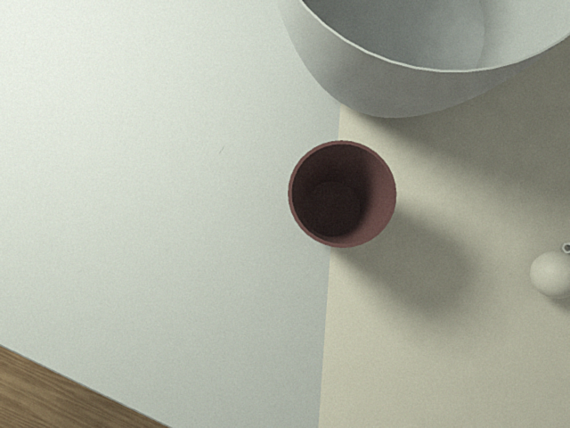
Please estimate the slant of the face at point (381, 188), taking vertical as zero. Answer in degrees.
8
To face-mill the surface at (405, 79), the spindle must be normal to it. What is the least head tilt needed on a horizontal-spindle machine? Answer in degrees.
2
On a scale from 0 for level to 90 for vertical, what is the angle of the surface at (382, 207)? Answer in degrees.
82
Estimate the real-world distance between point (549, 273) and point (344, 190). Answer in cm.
20
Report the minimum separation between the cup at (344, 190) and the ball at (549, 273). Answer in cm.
15
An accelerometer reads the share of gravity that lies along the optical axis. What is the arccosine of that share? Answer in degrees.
7
